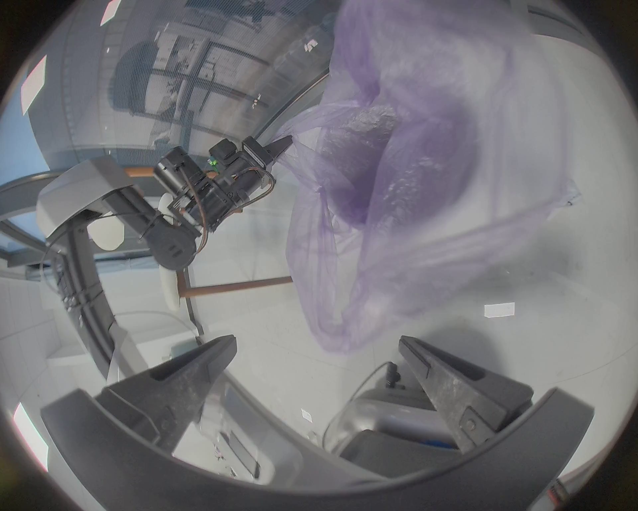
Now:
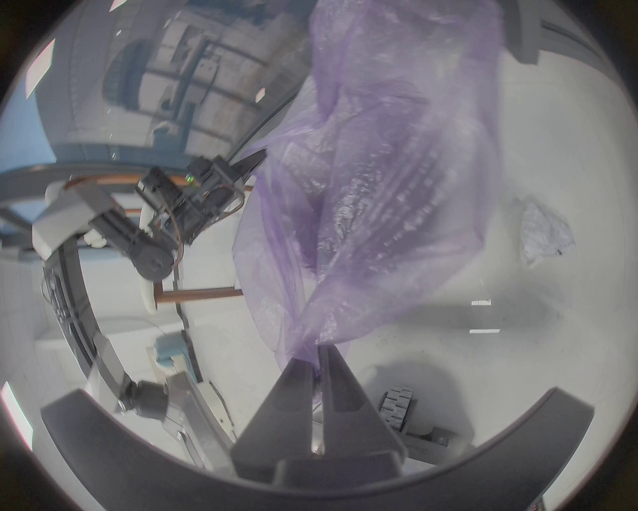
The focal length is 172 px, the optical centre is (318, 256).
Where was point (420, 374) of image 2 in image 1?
[460, 342]
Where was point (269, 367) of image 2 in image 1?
[295, 361]
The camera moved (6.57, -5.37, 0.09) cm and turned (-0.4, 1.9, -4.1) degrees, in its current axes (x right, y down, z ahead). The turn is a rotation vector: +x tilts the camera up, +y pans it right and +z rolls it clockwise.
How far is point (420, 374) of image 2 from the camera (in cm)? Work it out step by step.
In image 1: (460, 342)
Lens distortion: too large to triangulate
Estimated depth: about 30.7 cm
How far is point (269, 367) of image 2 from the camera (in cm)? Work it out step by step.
In image 1: (295, 361)
Lens distortion: too large to triangulate
Estimated depth: about 68.2 cm
